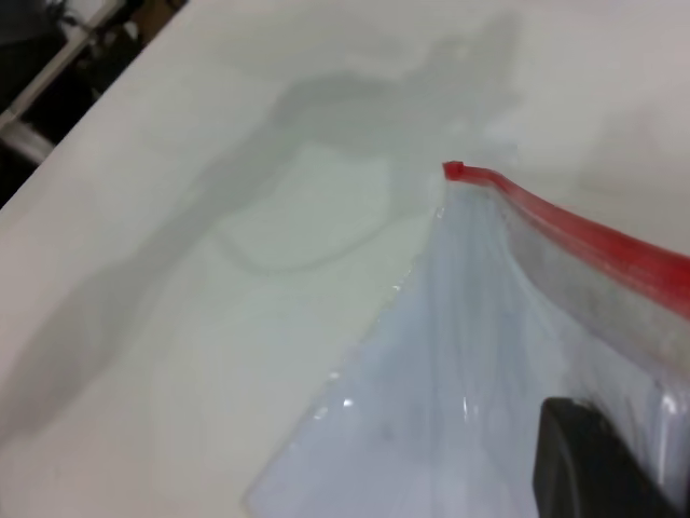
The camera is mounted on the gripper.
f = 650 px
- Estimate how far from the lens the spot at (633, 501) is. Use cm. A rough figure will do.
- Around 9 cm
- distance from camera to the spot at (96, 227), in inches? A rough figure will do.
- Around 25 in
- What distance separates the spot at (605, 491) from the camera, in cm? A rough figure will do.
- Around 9 cm
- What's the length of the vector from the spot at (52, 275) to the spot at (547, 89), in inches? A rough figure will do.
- Around 19 in
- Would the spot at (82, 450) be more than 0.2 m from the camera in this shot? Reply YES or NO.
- YES
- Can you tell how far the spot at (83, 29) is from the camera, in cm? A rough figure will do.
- Around 131 cm
